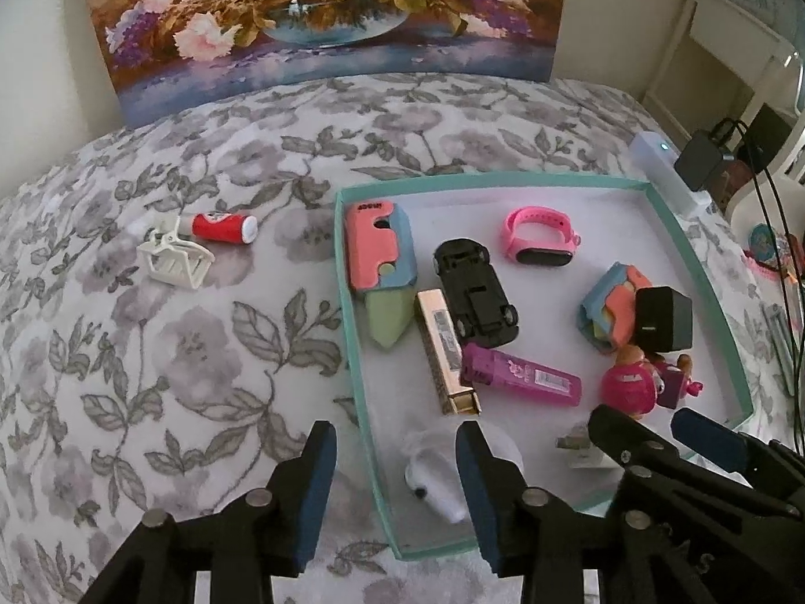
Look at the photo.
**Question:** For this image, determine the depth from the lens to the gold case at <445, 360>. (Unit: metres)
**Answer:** 0.193 m

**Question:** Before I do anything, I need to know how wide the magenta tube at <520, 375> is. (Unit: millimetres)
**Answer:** 21 mm

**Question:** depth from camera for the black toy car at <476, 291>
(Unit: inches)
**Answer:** 8.1 in

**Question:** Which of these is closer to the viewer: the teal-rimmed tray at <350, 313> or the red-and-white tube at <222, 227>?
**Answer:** The teal-rimmed tray

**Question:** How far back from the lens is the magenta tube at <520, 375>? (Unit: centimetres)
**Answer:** 18.7 cm

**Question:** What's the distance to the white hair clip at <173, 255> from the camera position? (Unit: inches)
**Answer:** 8.4 in

